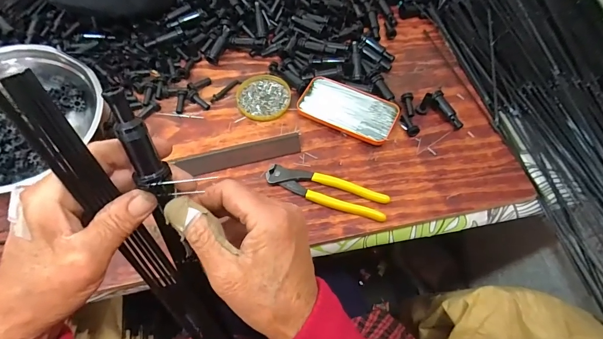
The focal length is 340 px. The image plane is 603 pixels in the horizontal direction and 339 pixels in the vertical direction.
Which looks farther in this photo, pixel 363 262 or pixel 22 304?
pixel 363 262

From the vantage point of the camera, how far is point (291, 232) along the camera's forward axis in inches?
9.23

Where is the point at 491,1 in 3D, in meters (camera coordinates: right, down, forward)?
(0.334, -0.295, 0.602)

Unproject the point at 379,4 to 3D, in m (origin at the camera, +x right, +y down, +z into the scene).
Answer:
(0.146, -0.309, 0.644)

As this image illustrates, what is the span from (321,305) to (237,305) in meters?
0.057

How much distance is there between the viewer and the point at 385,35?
622 mm

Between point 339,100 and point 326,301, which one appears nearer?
point 326,301

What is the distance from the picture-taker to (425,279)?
45.26 inches

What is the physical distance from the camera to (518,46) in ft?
1.839

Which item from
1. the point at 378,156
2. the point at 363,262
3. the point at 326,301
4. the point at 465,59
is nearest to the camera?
the point at 326,301

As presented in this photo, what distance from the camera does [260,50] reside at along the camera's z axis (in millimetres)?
600

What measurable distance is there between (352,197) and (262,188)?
0.410ft

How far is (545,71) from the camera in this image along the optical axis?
538 millimetres

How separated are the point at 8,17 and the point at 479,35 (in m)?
0.821

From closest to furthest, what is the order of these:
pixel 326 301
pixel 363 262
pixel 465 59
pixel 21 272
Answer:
pixel 21 272
pixel 326 301
pixel 465 59
pixel 363 262

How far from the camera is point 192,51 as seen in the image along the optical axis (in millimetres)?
583

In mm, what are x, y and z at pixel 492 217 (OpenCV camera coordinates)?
(270, 68, 485)

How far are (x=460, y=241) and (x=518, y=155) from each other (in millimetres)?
685

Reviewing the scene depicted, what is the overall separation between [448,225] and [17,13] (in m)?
0.802

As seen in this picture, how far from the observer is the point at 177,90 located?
54.3 cm

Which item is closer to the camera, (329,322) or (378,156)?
(329,322)

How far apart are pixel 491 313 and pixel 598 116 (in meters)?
0.359

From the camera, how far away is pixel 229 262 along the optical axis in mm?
226
